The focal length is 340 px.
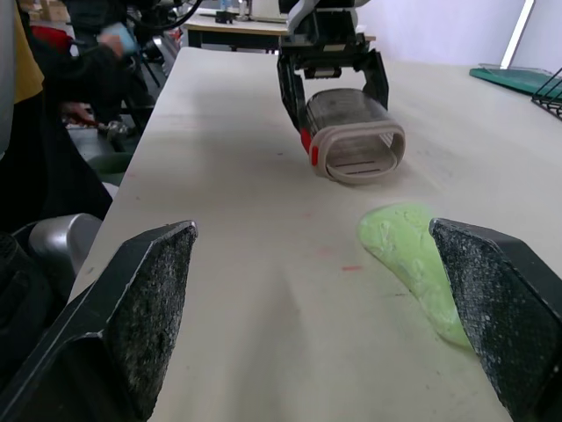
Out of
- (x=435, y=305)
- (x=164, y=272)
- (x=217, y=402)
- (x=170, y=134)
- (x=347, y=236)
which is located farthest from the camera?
(x=170, y=134)

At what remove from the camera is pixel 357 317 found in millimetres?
150

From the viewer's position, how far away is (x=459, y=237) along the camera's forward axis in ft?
0.290

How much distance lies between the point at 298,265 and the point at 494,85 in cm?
65.6

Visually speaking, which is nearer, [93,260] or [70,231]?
[93,260]

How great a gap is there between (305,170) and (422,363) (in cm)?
17.6

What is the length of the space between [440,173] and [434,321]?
0.184 meters

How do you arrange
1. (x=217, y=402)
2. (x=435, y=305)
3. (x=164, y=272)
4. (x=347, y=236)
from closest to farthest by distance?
(x=164, y=272), (x=217, y=402), (x=435, y=305), (x=347, y=236)

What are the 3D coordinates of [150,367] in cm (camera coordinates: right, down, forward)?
(-2.7, 3.1, 6.9)

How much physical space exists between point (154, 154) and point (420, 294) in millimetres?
223

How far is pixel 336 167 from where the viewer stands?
0.852ft

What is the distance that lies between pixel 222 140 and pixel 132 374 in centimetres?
27.4

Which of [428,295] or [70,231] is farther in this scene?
[70,231]

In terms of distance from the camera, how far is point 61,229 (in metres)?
0.341

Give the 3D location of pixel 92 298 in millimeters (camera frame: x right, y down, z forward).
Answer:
(-33, 15, 60)

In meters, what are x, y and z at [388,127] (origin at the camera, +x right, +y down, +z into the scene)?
(0.077, -0.062, 0.249)

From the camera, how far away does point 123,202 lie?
21.5 cm

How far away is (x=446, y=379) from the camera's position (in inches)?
5.01

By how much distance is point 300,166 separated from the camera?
0.930 ft

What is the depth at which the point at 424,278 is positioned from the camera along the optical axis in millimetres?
158

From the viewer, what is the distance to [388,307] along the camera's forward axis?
0.157m

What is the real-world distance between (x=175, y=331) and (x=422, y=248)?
0.409ft

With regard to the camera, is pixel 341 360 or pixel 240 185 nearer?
pixel 341 360
